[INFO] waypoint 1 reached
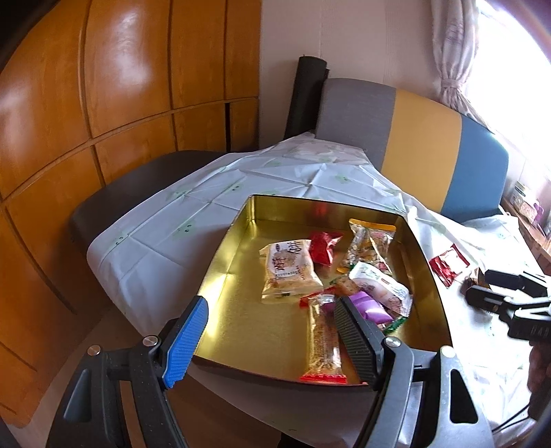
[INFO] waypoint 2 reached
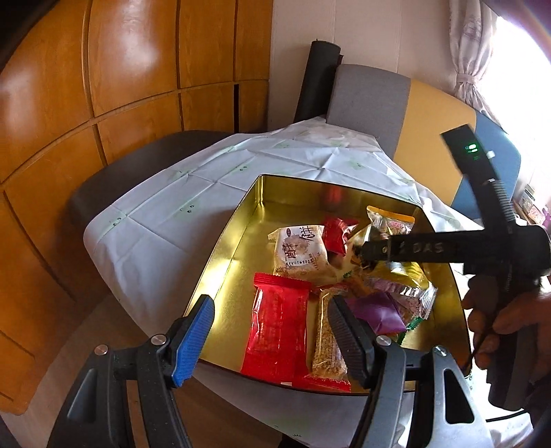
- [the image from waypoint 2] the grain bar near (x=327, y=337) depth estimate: 0.170m
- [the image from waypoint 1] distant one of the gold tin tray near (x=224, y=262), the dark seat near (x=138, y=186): the dark seat
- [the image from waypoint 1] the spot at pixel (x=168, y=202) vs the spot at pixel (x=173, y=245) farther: the spot at pixel (x=168, y=202)
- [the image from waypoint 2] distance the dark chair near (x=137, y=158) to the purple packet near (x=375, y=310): 0.700m
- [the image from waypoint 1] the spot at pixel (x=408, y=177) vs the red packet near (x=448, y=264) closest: the red packet near (x=448, y=264)
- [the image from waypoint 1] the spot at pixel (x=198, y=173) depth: 0.558m
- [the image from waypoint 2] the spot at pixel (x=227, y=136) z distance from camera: 0.630m
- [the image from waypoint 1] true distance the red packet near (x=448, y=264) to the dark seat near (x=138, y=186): 0.778m
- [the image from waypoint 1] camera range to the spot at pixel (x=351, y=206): 0.337m
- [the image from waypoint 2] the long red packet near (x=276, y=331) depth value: 0.185m
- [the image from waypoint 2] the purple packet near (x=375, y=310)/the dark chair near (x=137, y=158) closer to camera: the purple packet
